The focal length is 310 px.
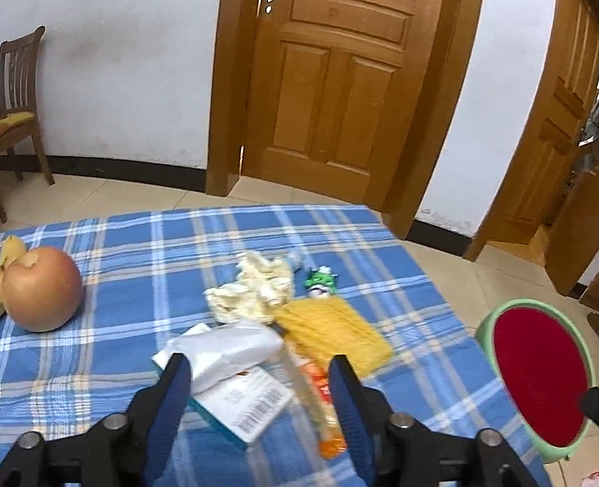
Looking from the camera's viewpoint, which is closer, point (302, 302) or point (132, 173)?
point (302, 302)

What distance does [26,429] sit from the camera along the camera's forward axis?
0.404 ft

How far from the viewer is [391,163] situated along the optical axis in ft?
4.87

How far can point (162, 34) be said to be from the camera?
1.01 metres

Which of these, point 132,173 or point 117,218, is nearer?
point 117,218

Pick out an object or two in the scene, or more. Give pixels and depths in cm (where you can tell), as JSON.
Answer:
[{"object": "orange snack packet", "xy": [320, 401], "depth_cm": 18.6}, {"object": "apple", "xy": [42, 288], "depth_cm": 16.8}, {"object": "white barcoded box", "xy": [246, 404], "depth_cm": 17.5}, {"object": "white plastic wrapper", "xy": [227, 350], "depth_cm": 17.2}, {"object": "green wrapper", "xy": [320, 281], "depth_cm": 28.5}, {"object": "yellow foam net", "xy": [332, 333]}]

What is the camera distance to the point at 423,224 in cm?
142.0

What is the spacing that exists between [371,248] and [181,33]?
1.22m

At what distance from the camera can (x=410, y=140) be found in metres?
1.35

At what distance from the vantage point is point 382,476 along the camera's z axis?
5.8 cm

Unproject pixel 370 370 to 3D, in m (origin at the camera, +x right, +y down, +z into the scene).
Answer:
(0.056, 0.094, 0.219)

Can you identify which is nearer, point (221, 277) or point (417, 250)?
point (221, 277)

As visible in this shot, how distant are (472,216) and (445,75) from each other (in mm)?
673

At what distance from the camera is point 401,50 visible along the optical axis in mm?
1158

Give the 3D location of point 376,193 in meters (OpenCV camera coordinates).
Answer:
(0.403, -0.263, 1.588)

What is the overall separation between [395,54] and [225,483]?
152.0cm

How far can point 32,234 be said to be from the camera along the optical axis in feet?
0.89

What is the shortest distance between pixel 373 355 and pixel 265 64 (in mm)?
1438
